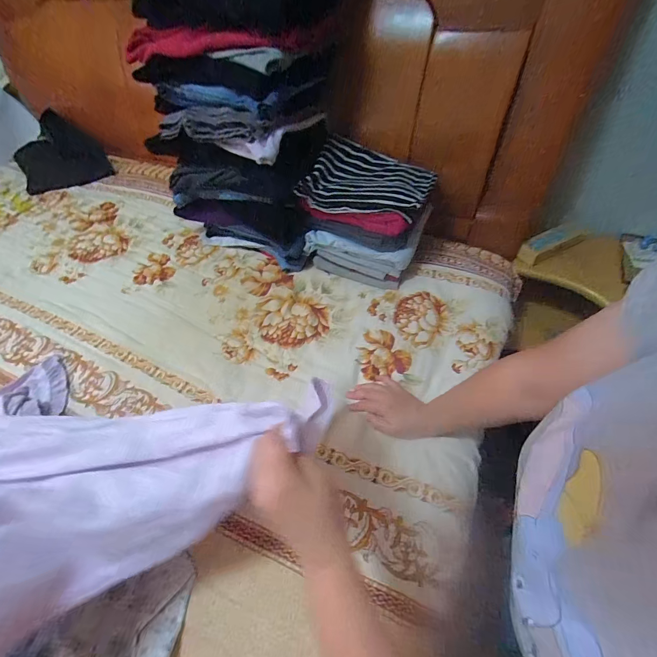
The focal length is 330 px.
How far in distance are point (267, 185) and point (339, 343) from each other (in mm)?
376

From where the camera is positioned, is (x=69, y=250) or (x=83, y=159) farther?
(x=83, y=159)

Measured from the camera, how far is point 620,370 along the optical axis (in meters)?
0.258

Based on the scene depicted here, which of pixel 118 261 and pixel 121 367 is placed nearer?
pixel 121 367

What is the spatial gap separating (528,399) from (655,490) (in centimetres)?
20.4

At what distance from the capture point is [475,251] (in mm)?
849

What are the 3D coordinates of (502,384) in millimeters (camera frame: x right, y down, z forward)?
(216, 70, 415)

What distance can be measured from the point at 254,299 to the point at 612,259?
2.869 ft

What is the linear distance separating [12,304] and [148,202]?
1.488 ft

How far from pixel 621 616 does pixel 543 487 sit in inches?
3.93

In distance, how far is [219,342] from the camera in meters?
0.704

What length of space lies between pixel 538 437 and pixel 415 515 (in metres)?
0.242

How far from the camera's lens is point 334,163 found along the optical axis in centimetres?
75.5

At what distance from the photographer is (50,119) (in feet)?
3.591

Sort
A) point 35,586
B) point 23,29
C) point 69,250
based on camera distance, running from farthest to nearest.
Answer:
point 23,29 > point 69,250 > point 35,586

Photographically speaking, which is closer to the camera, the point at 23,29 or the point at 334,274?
the point at 334,274

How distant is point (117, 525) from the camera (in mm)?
303

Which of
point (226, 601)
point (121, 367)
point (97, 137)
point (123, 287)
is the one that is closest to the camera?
point (226, 601)

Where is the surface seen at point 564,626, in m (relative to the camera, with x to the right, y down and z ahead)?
(0.160, 0.203, 0.226)

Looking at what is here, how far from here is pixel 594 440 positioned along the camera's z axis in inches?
10.06

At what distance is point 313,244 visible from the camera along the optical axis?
0.782 metres

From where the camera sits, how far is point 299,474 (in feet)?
0.904

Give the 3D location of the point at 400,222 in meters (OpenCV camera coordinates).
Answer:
(0.144, -0.214, 0.669)
